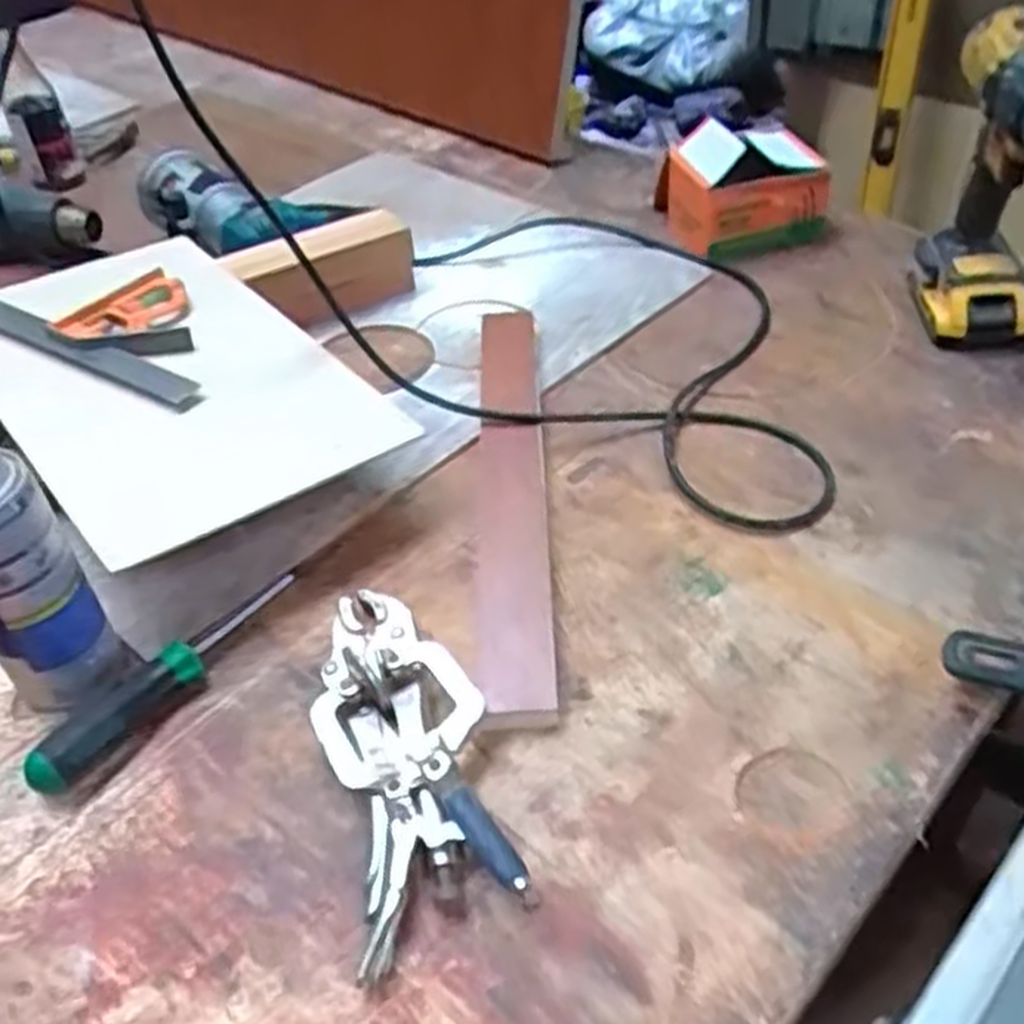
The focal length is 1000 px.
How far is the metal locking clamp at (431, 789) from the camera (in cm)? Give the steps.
Opposite edges: (337, 603), (397, 939)
Actual size across the view ≈ 19.4 cm
Apparent size = √((397 − 337)² + (939 − 603)²) = 341 px
Distance = focal length × actual size / apparent size = 1000 × 19.4 / 341 = 56.9 cm
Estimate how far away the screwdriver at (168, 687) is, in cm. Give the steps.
Opposite edges: (29, 785), (295, 573)
Actual size across the view ≈ 21.0 cm
Apparent size = √((295 − 29)² + (785 − 573)²) = 340 px
Distance = focal length × actual size / apparent size = 1000 × 21.0 / 340 = 61.8 cm
